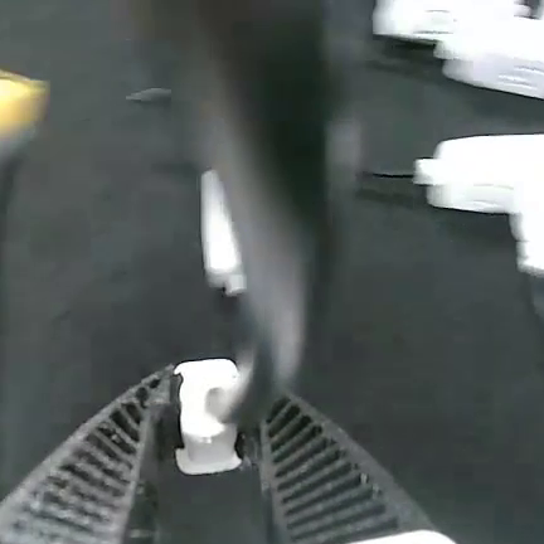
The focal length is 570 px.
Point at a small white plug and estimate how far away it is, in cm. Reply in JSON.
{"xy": [208, 453], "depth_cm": 12.2}
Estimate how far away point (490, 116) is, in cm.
26.8
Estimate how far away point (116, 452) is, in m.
0.099
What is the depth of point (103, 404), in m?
0.225
